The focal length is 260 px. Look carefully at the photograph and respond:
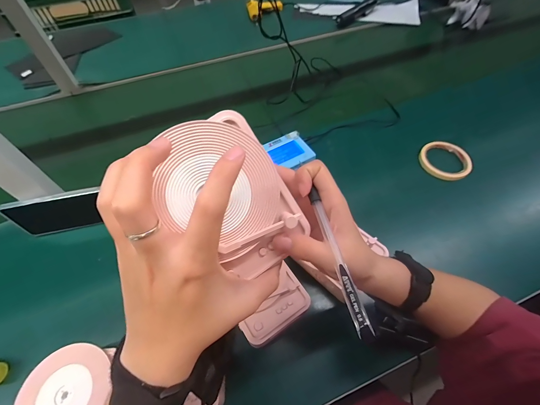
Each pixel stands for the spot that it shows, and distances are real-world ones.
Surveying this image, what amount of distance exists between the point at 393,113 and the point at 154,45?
769 millimetres

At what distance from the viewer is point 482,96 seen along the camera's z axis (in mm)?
913

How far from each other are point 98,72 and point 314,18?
28.89 inches

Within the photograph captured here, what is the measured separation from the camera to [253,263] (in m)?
0.215

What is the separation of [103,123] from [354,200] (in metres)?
0.901

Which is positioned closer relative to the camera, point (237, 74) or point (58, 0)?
point (237, 74)

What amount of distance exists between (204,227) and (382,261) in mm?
187

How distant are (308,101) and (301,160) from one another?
269 mm

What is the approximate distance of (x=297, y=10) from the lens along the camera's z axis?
97.2cm

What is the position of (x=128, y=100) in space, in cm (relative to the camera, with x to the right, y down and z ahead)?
(-42.8, -30.7, 78.6)

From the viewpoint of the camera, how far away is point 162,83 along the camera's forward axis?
30.41 inches

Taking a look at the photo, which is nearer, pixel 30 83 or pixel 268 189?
pixel 268 189

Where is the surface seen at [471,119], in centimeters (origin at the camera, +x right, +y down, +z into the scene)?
(79.6, -32.8, 102.9)

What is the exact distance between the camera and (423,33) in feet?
3.132

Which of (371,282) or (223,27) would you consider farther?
(223,27)

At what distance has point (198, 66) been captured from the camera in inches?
29.35

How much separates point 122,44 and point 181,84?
286 mm

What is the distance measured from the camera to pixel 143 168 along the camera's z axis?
134mm

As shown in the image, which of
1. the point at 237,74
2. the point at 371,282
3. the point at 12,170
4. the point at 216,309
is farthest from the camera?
the point at 237,74

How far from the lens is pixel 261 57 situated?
2.212 ft

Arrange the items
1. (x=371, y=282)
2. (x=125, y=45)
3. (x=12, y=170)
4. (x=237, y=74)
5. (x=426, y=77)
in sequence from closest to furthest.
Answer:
(x=371, y=282) → (x=12, y=170) → (x=237, y=74) → (x=125, y=45) → (x=426, y=77)

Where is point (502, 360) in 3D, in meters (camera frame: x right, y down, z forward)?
(0.223, 0.151, 0.250)

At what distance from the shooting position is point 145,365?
0.558ft
